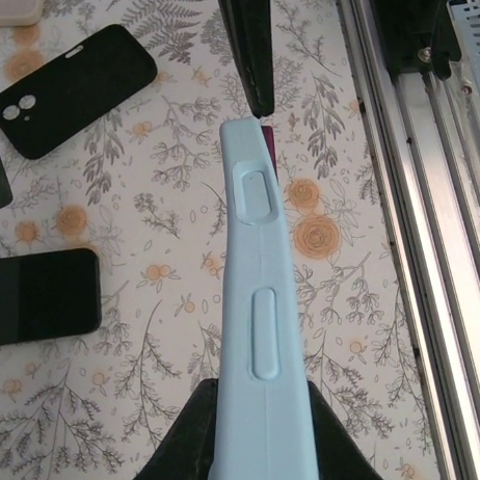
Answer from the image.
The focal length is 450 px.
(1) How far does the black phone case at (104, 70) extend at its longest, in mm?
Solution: Around 152 mm.
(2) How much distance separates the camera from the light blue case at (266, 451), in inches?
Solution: Around 2.4 in.
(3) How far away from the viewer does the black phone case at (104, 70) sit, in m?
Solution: Around 0.429 m.
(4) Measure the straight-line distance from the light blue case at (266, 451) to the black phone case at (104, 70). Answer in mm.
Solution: Around 439 mm.
